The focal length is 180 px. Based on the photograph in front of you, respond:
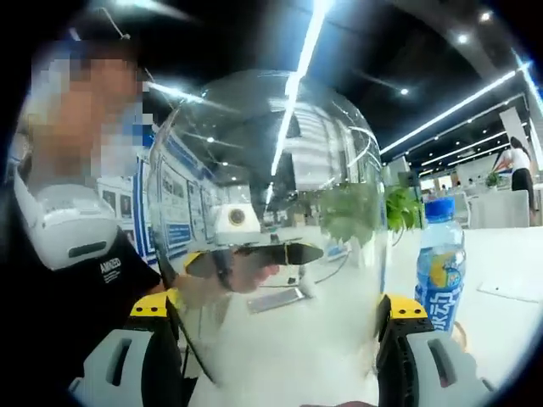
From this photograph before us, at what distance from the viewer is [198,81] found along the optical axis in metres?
1.811

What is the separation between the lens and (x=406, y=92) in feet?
6.540

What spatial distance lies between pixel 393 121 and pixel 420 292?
13.089 feet

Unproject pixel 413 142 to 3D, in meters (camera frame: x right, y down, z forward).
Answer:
(3.449, -1.700, 3.451)

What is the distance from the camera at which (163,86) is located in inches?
63.25

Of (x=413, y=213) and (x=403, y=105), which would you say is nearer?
(x=413, y=213)

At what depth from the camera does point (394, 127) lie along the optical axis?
306.1cm

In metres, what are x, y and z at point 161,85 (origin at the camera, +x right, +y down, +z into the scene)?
(-1.567, -1.654, 1.587)

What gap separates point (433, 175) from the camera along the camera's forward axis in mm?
4029

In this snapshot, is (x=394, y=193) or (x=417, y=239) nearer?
(x=394, y=193)

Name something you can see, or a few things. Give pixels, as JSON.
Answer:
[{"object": "Mizone bottle", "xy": [439, 271]}, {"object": "black shirt", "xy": [77, 297]}, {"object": "white table", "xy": [509, 254]}, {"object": "clear dome cover", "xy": [271, 152]}]

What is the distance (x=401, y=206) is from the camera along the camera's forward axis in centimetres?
47.4

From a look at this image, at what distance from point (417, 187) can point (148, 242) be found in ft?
14.961

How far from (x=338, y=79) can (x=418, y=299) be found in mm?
2870

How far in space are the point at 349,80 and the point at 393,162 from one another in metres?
2.657

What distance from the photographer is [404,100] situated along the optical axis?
2194 mm

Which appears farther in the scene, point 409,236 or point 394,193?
point 409,236

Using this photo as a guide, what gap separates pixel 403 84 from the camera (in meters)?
1.838
